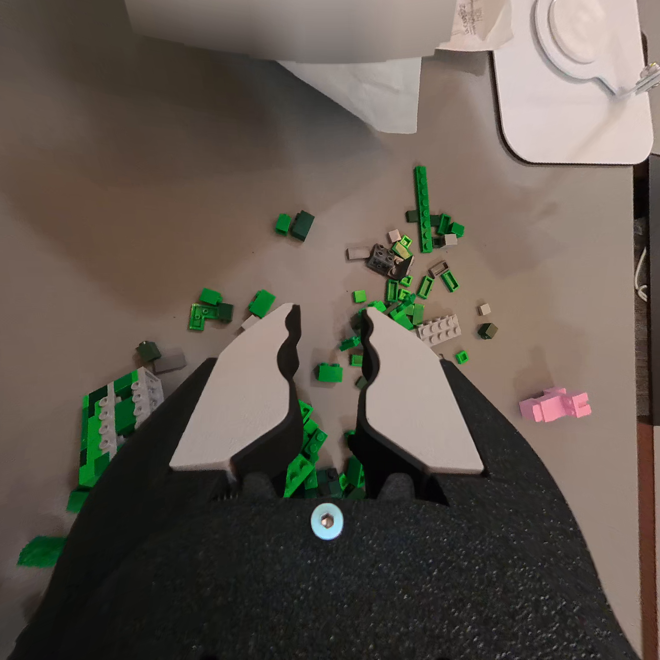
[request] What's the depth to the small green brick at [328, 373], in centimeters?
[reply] 18.3 cm
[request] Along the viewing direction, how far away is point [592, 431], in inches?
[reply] 9.4 in
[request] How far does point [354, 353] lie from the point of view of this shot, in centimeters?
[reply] 19.6 cm
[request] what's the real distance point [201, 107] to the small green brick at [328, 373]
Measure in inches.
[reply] 7.5 in
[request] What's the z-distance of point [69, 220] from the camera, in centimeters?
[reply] 16.1 cm
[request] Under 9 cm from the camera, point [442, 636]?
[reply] yes
